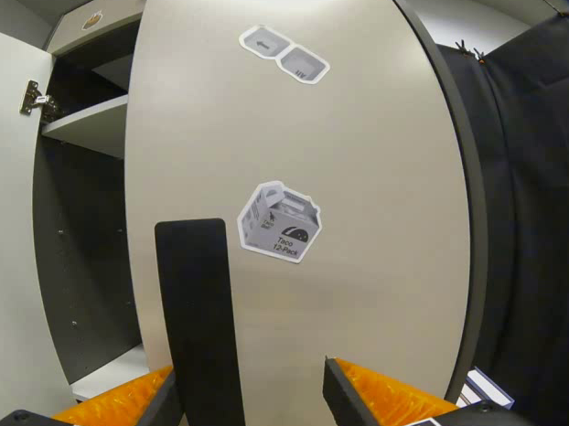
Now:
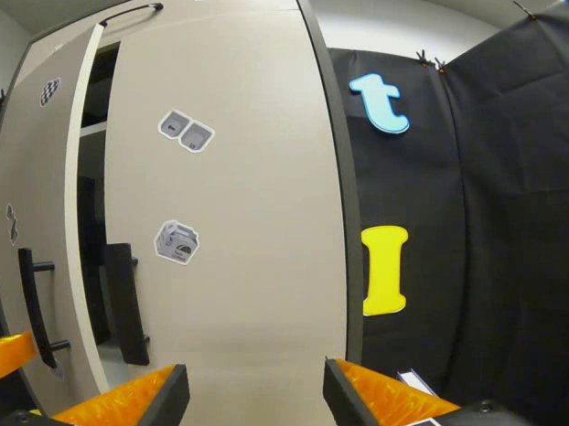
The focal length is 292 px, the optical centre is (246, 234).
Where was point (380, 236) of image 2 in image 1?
hidden
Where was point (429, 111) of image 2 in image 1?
[474, 101]
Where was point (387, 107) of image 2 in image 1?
hidden
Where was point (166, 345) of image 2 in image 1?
[253, 354]
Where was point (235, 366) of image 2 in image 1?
hidden
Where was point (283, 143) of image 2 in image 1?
[399, 102]
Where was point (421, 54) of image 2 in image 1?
[460, 44]
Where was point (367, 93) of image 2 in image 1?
hidden
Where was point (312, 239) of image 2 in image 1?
[440, 215]
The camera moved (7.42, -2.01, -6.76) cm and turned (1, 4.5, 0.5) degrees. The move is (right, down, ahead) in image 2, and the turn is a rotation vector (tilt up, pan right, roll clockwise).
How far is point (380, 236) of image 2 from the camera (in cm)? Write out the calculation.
In image 1: hidden, so can't triangulate
Estimated depth ≈ 81.9 cm
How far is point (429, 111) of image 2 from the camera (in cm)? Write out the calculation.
In image 1: (474, 101)
Lens distortion: too large to triangulate
Estimated depth ≈ 79.6 cm
